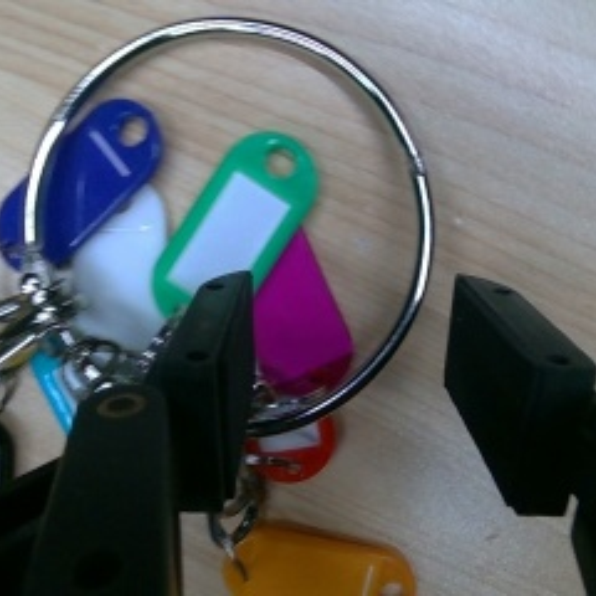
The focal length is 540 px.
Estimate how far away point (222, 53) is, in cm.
11.9
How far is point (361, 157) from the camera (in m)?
0.12
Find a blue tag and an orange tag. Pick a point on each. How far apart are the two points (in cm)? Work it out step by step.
Blue tag: at (105, 167), depth ≈ 11.8 cm
Orange tag: at (301, 562), depth ≈ 13.0 cm
Difference in the image plane ≈ 10.2 cm
Depth difference = 13.0 − 11.8 = 1.2 cm
Distance = √(difference in the image plane² + depth difference²) = √(10.2² + 1.2²) = 10.3 cm
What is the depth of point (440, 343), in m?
0.13
